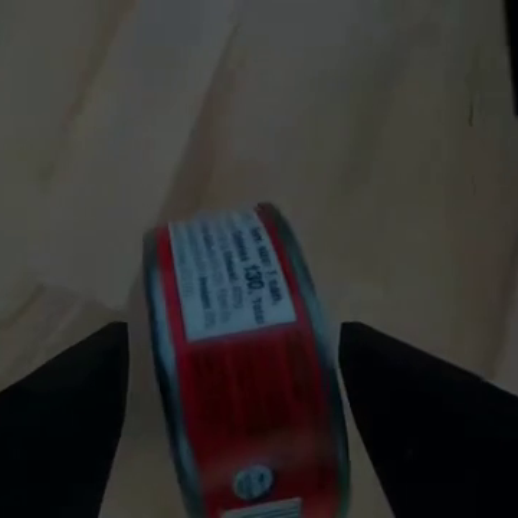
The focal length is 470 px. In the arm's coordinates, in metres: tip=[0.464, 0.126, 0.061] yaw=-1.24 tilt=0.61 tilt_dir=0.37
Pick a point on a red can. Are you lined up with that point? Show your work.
Red can: pixel (241, 338)
Spot straight below the gripper: (236, 339)
Offset right in the picture: about 0.000 m
Offset up in the picture: about -0.001 m
Picture right, in the arm's axes = (cos(yaw), sin(yaw)) = (cos(-1.24), sin(-1.24)) = (0.325, -0.946)
Picture up, in the arm's axes = (-sin(yaw), cos(yaw)) = (0.946, 0.325)
Move = offset right * picture right + offset up * picture up = 0.000 * (0.325, -0.946) + (-0.001) * (0.946, 0.325) = (-0.001, 0.000) m
New position = tip + move = (0.464, 0.126) + (-0.001, 0.000) = (0.463, 0.126) m
Distance to move = sqrt((-0.001)^2 + 0.000^2) = 0.001 m
Lined up (within 0.02 m)? 0.001 < 0.02, so yes
